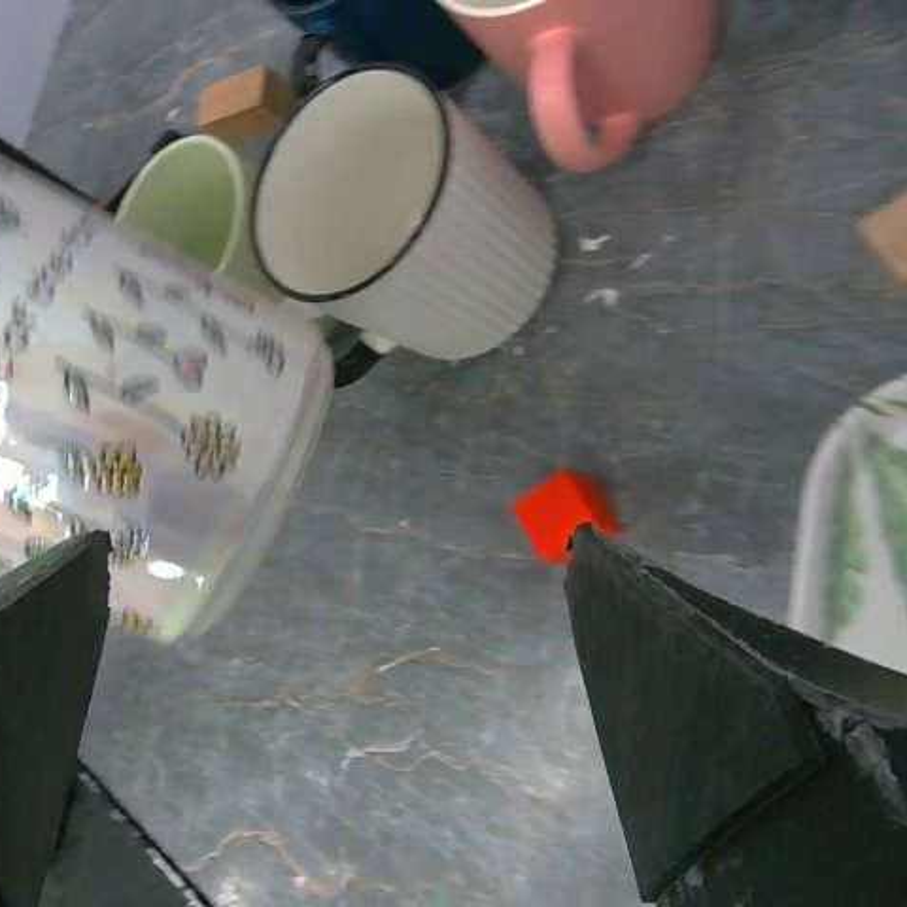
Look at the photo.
In this photo, is the gripper on the left or the right side of the handle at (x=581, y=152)?

left

gripper needs to line up with the blue mug. which way should it move sideways, left or right?

right

